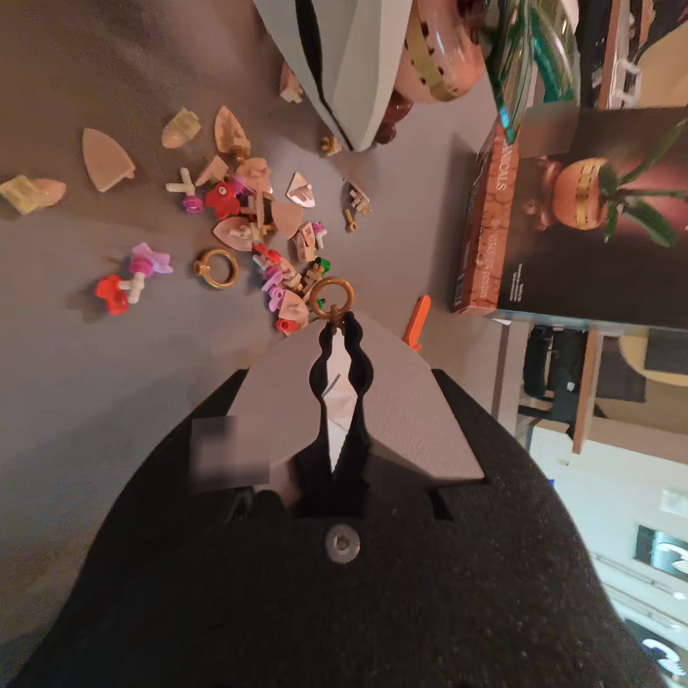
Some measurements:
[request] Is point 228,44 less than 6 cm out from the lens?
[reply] no
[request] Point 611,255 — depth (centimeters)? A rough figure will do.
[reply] 25 cm
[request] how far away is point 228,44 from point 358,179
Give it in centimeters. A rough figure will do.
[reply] 10 cm
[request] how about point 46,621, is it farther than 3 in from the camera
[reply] yes
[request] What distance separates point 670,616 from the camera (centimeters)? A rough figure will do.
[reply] 316 cm
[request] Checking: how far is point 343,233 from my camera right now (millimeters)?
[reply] 194 mm
